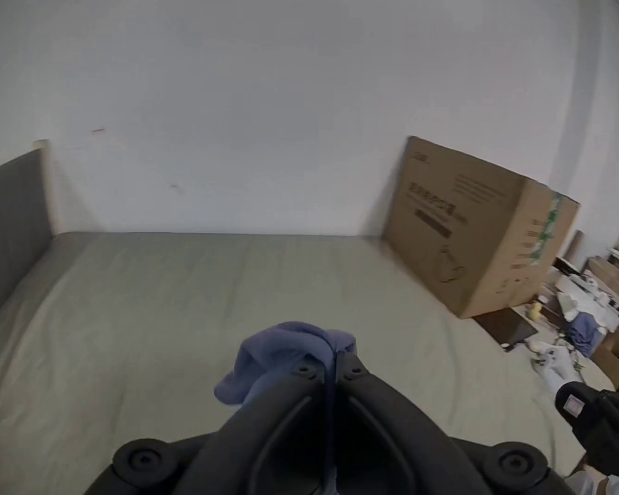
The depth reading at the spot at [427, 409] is 0.460 m.
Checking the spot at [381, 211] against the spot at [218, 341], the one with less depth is the spot at [218, 341].
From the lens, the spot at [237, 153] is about 0.913 m away.
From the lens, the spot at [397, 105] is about 0.951 m away.
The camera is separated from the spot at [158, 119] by 0.770 m.
